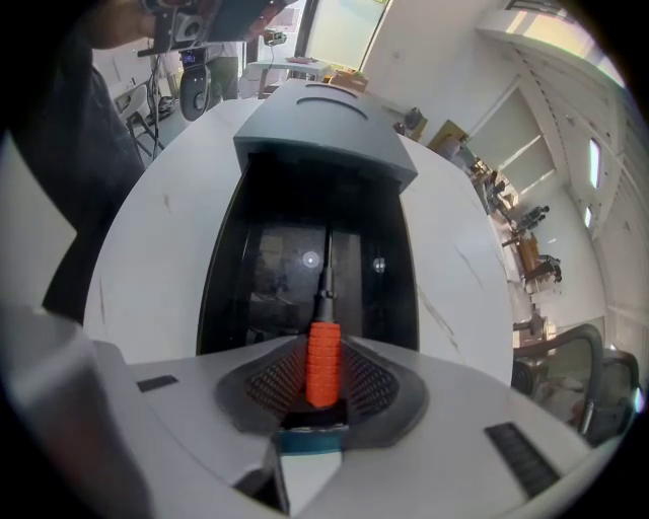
**Question:** Find the distance between the spot at <463, 290> and the camera. (in metres) Reply in plain English.
**Answer:** Approximately 0.173 m.

**Question:** What distance is the spot at <433, 246> from the camera at, in metres? Reply in plain English.
**Answer:** Roughly 0.187 m from the viewpoint.

**Question:** For the log: distance between the spot at <444, 250> and the spot at <433, 246>, in metres? Reply in plain English.
**Answer:** Straight line: 0.023 m.

